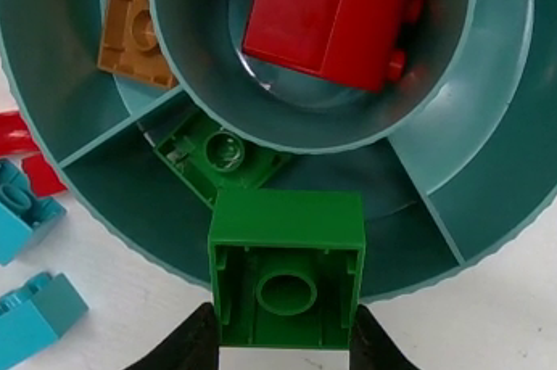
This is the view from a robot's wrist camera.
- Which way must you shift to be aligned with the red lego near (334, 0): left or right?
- Right.
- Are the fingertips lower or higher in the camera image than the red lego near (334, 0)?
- The fingertips are lower in the camera image.
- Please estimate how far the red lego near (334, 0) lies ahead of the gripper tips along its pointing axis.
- Around 59 mm forward.
